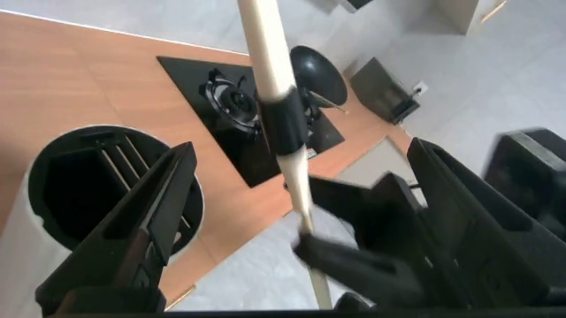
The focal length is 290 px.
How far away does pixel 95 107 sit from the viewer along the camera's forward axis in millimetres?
497

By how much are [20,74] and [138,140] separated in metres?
0.337

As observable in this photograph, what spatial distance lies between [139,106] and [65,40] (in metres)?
0.173

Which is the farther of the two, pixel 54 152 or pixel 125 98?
pixel 125 98

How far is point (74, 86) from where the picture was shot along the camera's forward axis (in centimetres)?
49.5

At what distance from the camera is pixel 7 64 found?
43.7 cm

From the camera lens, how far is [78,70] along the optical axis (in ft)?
1.688

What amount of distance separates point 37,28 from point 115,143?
428 millimetres

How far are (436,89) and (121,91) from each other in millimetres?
1517

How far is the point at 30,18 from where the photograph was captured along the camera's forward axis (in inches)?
19.70

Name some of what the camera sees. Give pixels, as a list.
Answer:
- holder [88,199]
- taped handle [282,115]
- dark pan [315,75]
- black cooktop [235,105]

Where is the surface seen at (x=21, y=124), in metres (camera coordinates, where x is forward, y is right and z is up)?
(0.404, -0.375, 0.054)

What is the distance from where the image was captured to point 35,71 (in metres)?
0.461

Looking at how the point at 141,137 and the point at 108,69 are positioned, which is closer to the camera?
the point at 141,137

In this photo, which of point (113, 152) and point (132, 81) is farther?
point (132, 81)

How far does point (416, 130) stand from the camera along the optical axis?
1582 mm

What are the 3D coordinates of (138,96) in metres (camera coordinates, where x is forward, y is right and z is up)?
(0.565, -0.288, 0.131)

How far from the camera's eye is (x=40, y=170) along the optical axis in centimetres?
20.8
